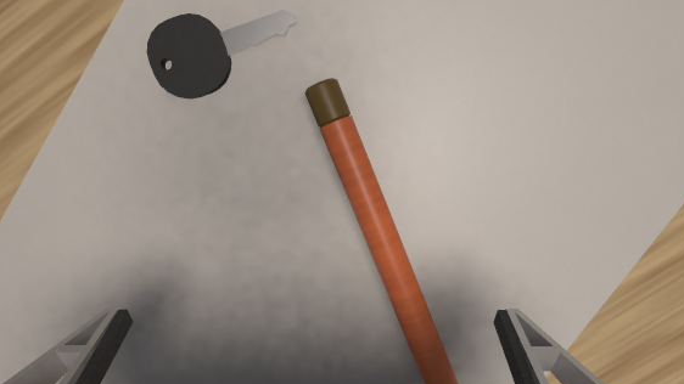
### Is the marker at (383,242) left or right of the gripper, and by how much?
Right: 2.2 cm

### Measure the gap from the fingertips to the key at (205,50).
10.0 cm

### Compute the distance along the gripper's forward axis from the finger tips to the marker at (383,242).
3.8 cm

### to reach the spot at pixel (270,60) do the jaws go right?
No

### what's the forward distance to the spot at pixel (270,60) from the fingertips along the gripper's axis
7.9 cm

